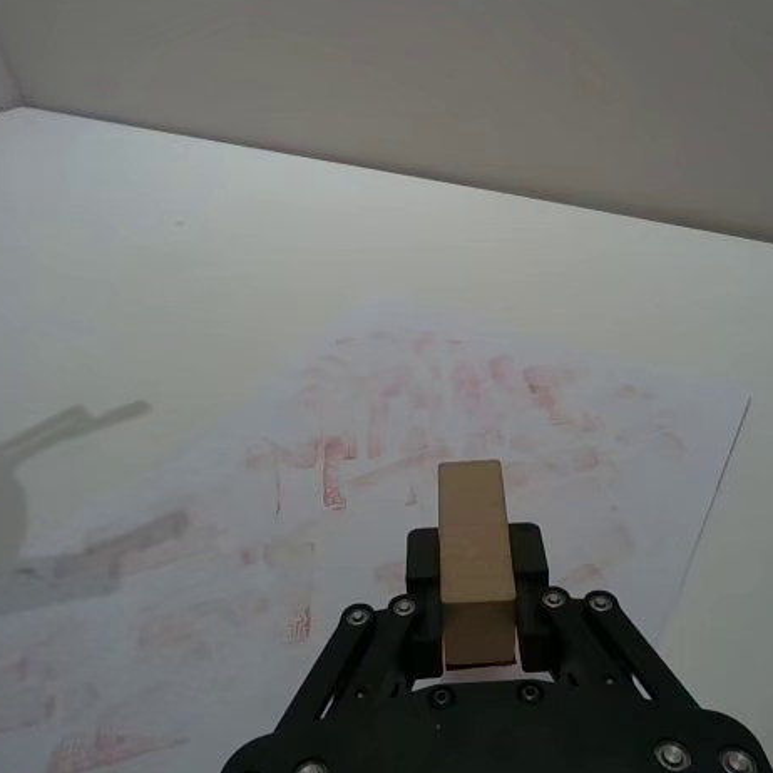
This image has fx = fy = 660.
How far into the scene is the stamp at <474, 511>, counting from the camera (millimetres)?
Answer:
Roughly 175 millimetres.
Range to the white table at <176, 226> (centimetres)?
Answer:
Roughly 46.5 centimetres.
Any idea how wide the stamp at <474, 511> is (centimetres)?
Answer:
Roughly 1.8 centimetres.
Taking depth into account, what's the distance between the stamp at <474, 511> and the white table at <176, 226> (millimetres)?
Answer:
Roughly 381 millimetres.
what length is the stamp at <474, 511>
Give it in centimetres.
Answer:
Roughly 5.3 centimetres.
